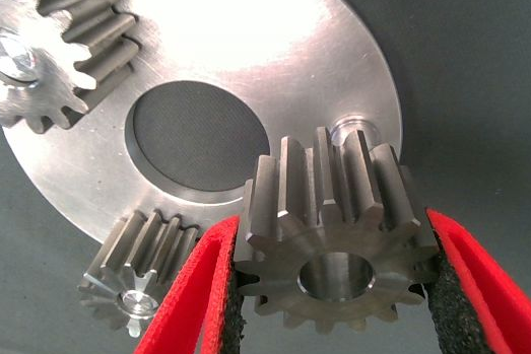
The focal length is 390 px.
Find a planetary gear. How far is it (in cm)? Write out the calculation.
Pixel: (128, 278)
Opposite edges: (103, 319), (164, 222)
Apparent span = sqrt((164 - 103)**2 + (319 - 222)**2) = 115 px
Actual span ~ 3.9 cm
Distance = focal length * actual span / apparent span = 390 * 3.9 / 115 = 13.2 cm
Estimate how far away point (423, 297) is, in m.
0.086
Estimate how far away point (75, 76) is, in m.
0.089
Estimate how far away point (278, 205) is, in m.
0.076
